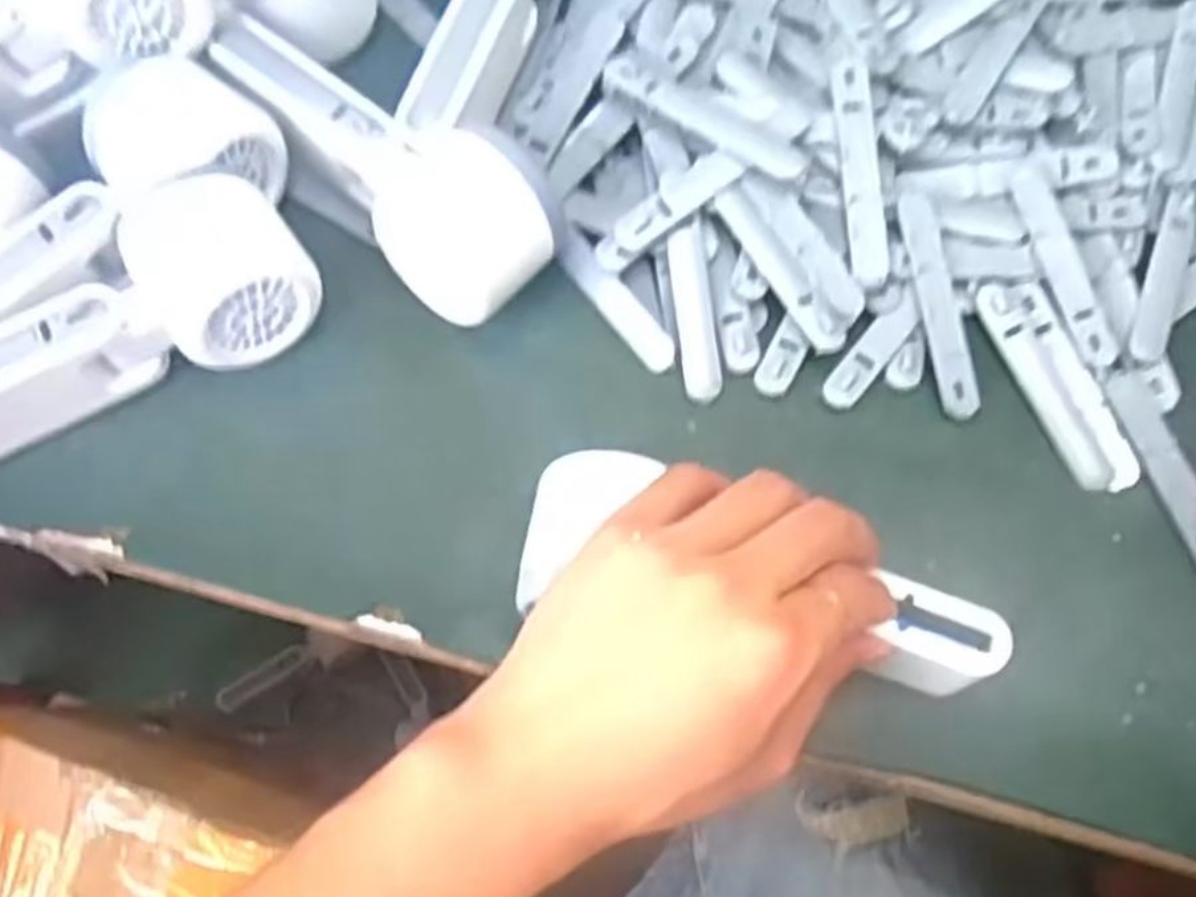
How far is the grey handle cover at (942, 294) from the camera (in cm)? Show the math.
Endpoints: (911, 190), (966, 420)
Physical span ≈ 9.7 cm
Span in pixels = √((966 - 911)² + (420 - 190)²) = 236 px
Focal length ≈ 1030 px
Distance from the camera = focal length × physical span / span in pixels = 1030 × 9.7 / 236 = 42.3 cm
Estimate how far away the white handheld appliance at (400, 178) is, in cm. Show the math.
Endpoints: (230, 14), (495, 315)
Physical span ≈ 16.1 cm
Span in pixels = √((495 - 230)² + (315 - 14)²) = 401 px
Distance from the camera = focal length × physical span / span in pixels = 1030 × 16.1 / 401 = 41.4 cm
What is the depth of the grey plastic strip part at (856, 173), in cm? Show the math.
Endpoints: (846, 54), (873, 294)
Physical span ≈ 9.9 cm
Span in pixels = √((873 - 846)² + (294 - 54)²) = 242 px
Distance from the camera = focal length × physical span / span in pixels = 1030 × 9.9 / 242 = 42.1 cm
